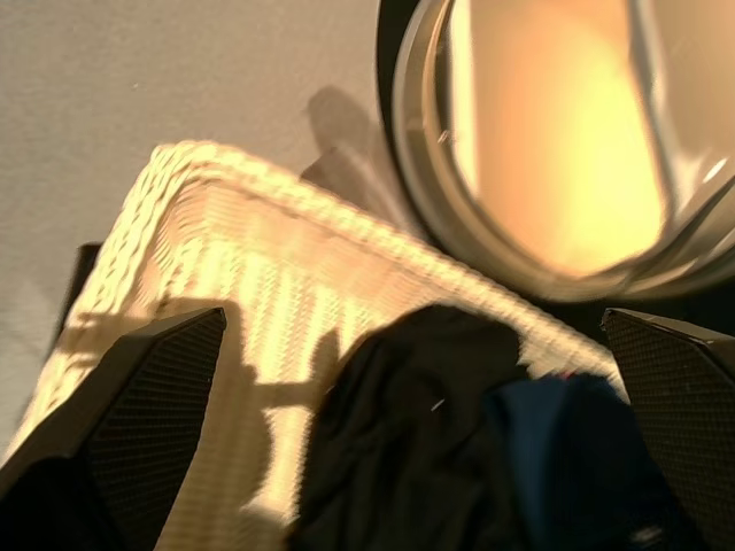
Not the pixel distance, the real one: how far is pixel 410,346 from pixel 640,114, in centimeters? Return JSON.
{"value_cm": 19.4}

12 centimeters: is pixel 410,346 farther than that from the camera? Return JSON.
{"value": true}

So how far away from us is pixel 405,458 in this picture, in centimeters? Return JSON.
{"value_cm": 25.8}

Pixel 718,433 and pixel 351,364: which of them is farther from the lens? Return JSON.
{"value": "pixel 351,364"}

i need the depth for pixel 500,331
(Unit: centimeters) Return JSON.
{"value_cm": 28.9}

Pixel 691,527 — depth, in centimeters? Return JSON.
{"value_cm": 7.9}

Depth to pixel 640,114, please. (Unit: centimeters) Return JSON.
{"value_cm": 26.0}

